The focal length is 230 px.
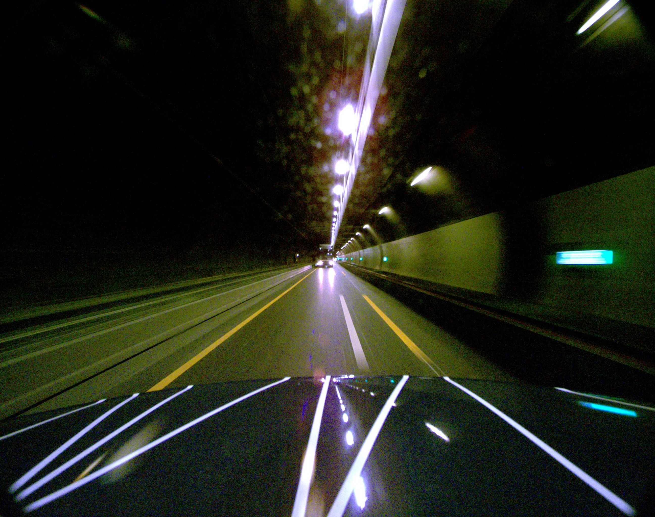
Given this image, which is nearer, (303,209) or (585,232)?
(585,232)

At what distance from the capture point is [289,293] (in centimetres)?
1102

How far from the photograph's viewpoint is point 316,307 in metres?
7.95

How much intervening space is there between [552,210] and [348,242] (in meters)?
50.5

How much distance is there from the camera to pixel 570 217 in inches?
224

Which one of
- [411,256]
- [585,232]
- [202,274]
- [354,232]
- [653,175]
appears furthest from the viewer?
[354,232]

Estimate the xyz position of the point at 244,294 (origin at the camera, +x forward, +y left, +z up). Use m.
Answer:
(8.58, 3.14, -1.27)

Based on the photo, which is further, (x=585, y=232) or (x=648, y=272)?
(x=585, y=232)

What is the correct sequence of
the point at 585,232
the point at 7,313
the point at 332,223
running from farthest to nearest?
the point at 332,223 > the point at 7,313 > the point at 585,232

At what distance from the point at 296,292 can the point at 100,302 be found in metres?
8.02

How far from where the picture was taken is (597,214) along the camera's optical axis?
5130mm

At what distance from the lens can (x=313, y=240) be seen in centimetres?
7743

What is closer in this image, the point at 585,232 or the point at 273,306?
the point at 585,232

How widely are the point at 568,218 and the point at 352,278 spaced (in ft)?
45.7

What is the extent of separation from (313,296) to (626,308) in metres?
8.61

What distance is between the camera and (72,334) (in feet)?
18.2

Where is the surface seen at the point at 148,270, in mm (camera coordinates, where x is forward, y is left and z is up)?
(13539, 10610, -550)

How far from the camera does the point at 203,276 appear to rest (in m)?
19.3

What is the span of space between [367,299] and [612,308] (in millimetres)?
6160

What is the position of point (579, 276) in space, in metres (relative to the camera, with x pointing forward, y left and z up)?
(5.54, -6.04, -0.37)

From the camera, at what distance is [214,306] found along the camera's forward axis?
635cm

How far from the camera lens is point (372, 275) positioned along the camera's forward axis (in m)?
21.0

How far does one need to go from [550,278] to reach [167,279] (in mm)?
18721
